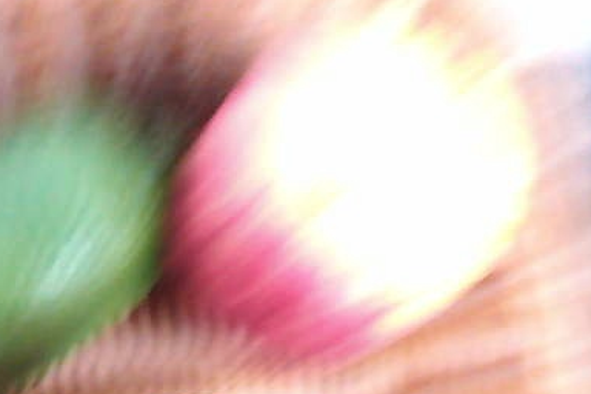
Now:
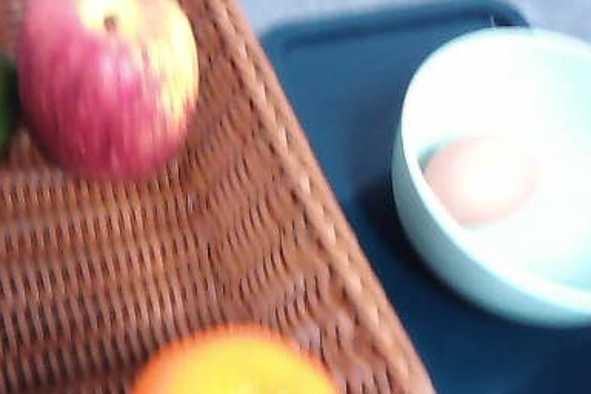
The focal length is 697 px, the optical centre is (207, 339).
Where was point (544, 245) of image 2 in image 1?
out of view
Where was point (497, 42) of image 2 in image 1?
out of view
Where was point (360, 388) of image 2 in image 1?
out of view
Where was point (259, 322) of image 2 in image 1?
out of view
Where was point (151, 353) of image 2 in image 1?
out of view
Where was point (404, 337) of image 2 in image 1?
out of view
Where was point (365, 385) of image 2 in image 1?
out of view
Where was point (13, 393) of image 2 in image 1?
out of view
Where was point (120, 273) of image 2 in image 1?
out of view
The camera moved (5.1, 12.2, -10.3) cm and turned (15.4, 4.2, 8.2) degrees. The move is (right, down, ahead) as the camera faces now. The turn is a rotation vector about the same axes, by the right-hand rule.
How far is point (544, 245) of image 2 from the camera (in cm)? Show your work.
Same point in image 1: out of view, so can't triangulate
Depth ≈ 33.5 cm
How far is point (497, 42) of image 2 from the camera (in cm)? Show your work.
Same point in image 1: out of view, so can't triangulate
Depth ≈ 31.5 cm
